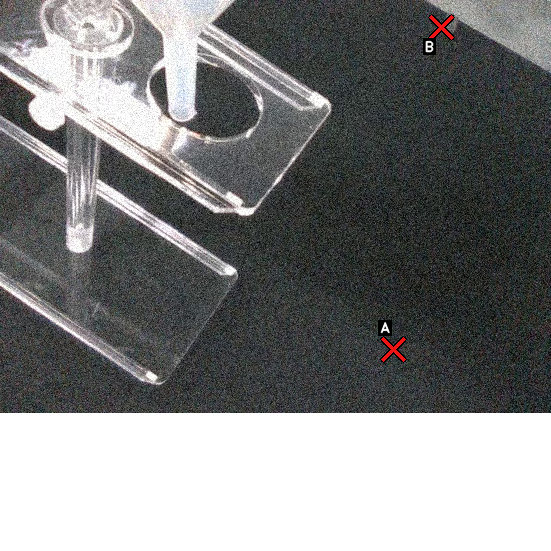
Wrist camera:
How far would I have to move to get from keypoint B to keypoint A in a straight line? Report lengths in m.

0.451 m.

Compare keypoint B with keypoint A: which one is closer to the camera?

Keypoint A.

